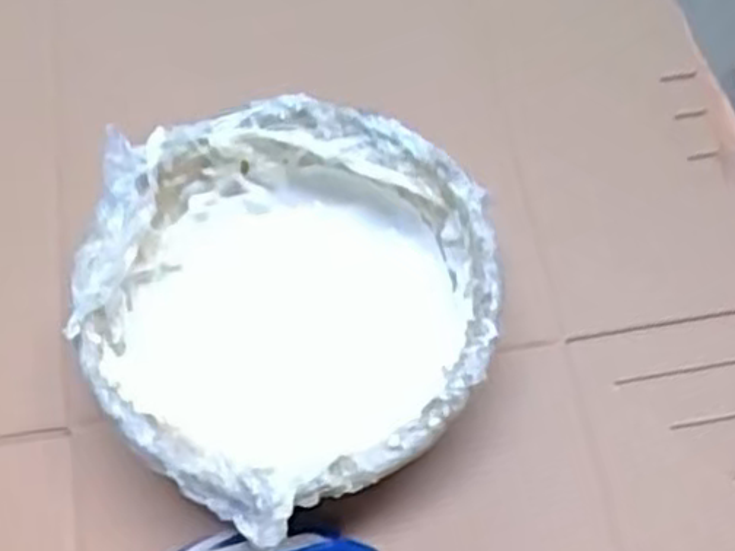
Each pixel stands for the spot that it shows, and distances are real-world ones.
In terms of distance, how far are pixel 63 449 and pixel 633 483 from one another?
0.948 feet

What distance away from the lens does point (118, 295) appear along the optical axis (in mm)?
446

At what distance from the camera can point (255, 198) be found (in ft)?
1.648

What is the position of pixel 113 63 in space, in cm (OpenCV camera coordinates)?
(-21.7, -18.1, 80.4)

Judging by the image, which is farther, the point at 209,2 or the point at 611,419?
the point at 209,2

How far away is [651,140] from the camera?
21.23 inches

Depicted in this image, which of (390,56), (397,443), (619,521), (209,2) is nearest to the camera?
(397,443)

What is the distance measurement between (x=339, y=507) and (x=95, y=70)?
0.543 meters

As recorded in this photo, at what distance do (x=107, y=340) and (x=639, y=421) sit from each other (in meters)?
0.267

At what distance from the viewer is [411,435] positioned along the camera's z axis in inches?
15.80

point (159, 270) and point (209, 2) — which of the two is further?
point (209, 2)

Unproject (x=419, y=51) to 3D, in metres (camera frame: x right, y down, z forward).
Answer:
(0.053, -0.229, 0.954)

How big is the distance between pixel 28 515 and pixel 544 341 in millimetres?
277

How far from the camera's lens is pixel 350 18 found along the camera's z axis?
0.887 m

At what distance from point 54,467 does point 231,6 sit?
489mm

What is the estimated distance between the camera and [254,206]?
1.655ft

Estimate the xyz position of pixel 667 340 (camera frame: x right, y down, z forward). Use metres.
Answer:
(0.158, 0.034, 0.488)

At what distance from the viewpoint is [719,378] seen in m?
0.481

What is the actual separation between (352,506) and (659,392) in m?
0.170

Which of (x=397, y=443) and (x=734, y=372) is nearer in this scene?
(x=397, y=443)

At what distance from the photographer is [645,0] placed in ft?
1.942

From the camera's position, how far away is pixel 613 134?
53.9cm

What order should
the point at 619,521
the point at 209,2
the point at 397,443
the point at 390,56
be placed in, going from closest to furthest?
the point at 397,443 → the point at 619,521 → the point at 209,2 → the point at 390,56
